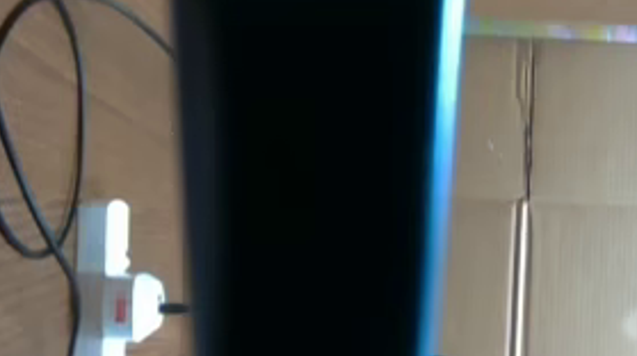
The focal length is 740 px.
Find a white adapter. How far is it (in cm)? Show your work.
Location: (119, 295)
Endpoints: (78, 333), (146, 335)
Span in pixels = √((146 − 78)² + (335 − 333)²) = 68 px
Actual span ≈ 5.2 cm
Depth = focal length × actual span ÷ span in pixels = 740 × 5.2 ÷ 68 = 56.6 cm
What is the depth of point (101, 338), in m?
0.560
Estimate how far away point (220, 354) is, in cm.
5.4
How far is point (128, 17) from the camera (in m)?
0.664
